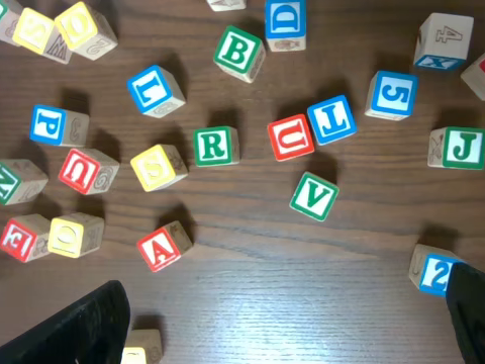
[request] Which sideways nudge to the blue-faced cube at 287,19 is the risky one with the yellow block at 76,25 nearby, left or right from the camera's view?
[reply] left
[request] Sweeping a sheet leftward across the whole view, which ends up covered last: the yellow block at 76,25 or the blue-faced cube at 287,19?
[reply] the yellow block
